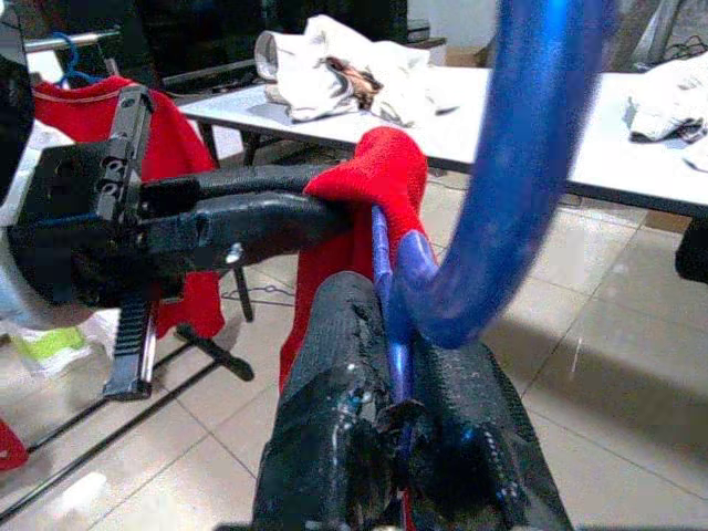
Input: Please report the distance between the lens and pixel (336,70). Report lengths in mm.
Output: 949 mm
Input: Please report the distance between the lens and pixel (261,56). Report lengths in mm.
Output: 992 mm
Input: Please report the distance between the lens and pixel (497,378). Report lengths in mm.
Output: 66 mm
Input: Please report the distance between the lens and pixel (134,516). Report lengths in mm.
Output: 957 mm
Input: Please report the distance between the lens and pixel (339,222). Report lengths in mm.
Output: 147 mm
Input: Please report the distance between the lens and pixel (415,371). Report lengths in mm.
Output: 70 mm
